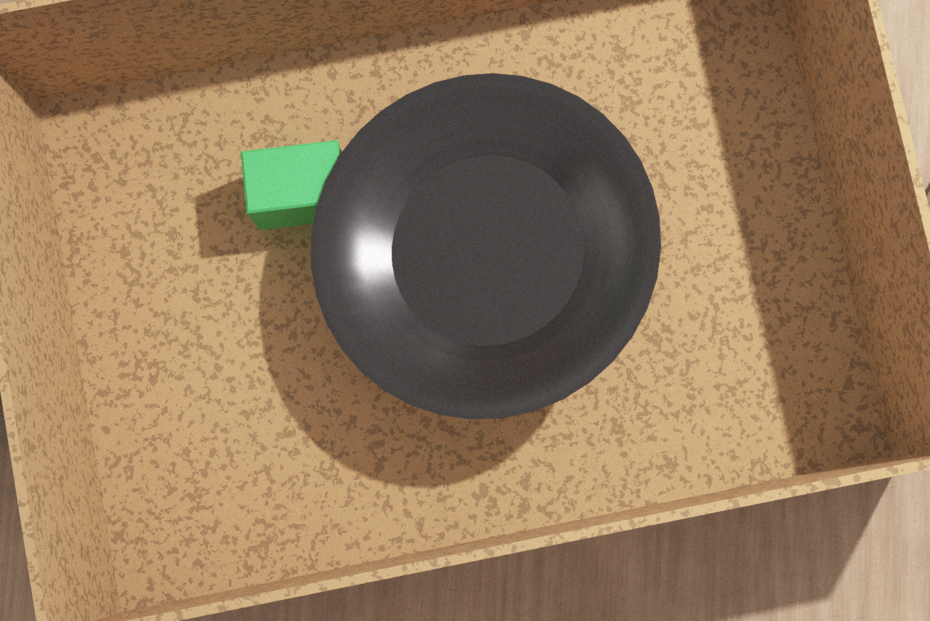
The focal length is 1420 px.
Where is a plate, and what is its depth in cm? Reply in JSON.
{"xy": [485, 246], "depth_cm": 64.8}
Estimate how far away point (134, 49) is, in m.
0.66
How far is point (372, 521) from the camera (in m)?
0.68
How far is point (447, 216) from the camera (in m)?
0.65
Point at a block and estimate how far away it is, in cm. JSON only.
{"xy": [286, 182], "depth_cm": 65.2}
